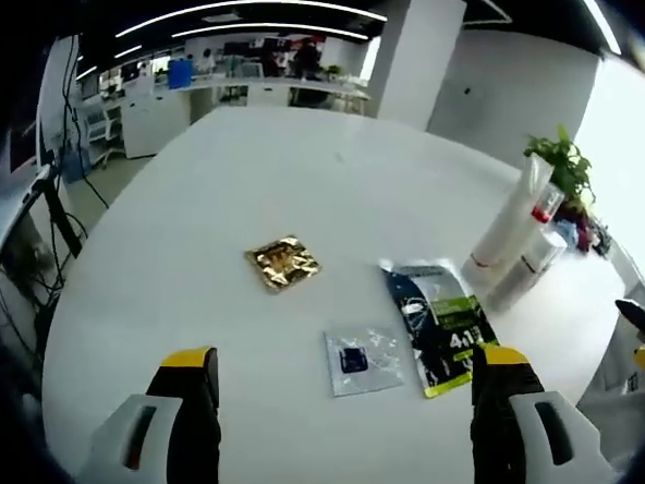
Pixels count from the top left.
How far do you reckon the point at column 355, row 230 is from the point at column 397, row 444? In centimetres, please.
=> 24.8cm
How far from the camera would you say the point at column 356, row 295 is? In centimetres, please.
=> 22.3cm
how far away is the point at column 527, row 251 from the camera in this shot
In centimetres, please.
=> 17.8cm
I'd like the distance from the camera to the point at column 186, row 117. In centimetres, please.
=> 196.1cm
